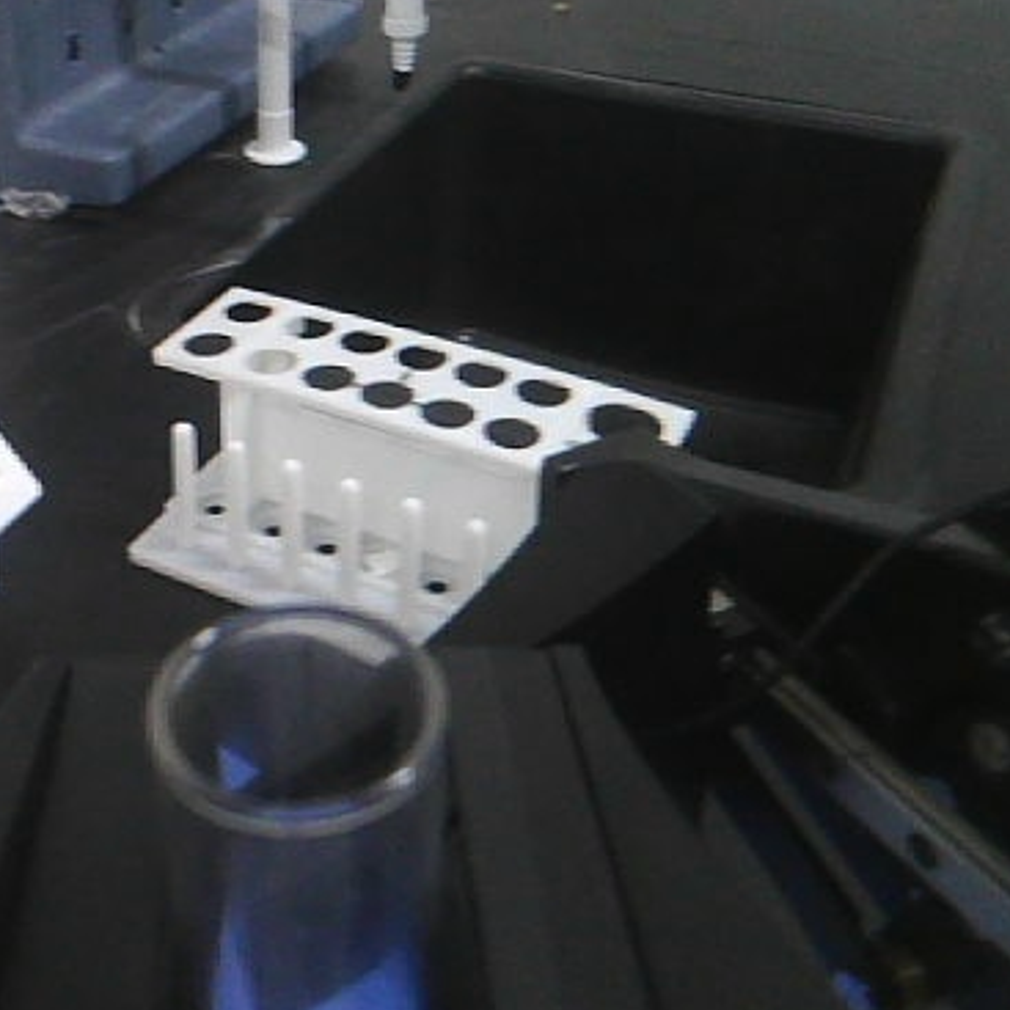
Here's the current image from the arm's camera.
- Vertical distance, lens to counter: 41 centimetres
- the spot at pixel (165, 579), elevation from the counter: 0 centimetres
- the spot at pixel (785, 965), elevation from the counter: 33 centimetres
